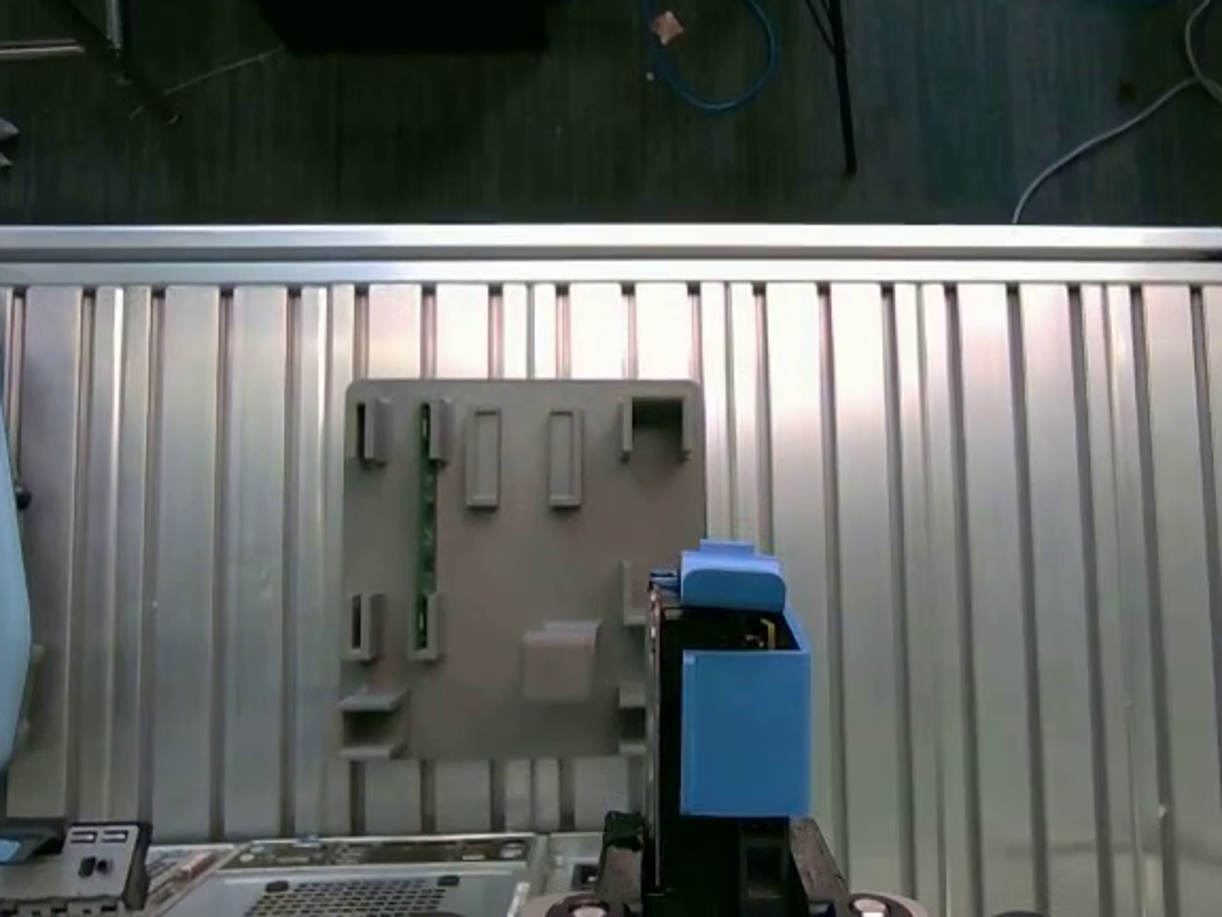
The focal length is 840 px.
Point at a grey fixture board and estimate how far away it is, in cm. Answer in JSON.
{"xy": [518, 506], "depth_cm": 48.3}
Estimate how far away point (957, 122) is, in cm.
138.6
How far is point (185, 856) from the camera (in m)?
0.44
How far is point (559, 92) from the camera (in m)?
1.34
